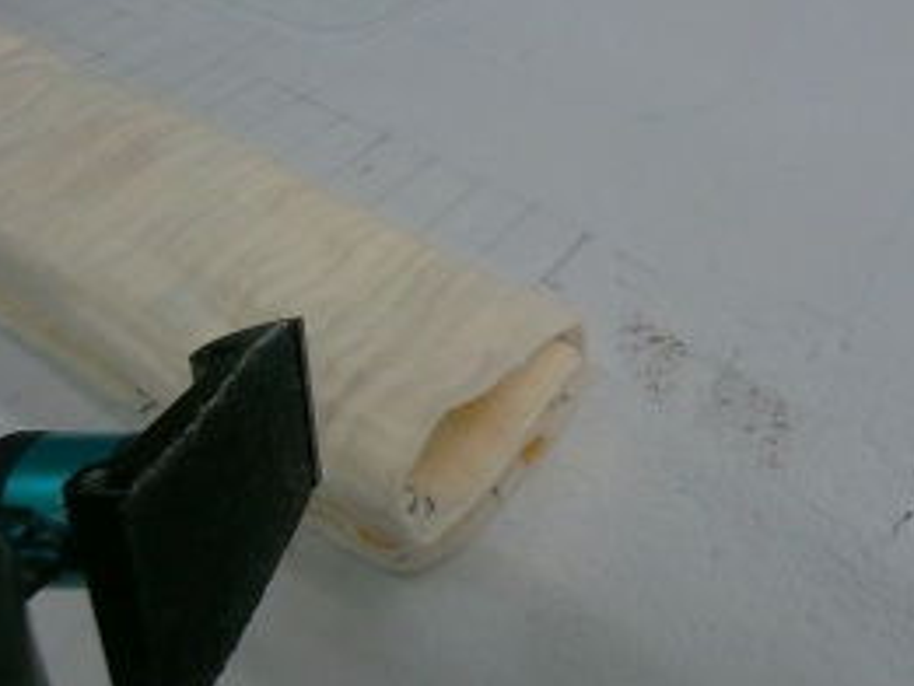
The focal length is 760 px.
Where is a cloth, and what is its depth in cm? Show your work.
Location: (113, 225)
Endpoints: (86, 377), (213, 131)
Apparent size = √((213 − 86)² + (377 − 131)²) = 277 px
Real size ≈ 7.3 cm
Distance = focal length × real size ÷ apparent size = 760 × 7.3 ÷ 277 = 20.0 cm
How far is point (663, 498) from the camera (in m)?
0.167
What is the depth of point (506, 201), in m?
0.230
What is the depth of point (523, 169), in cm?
24.1
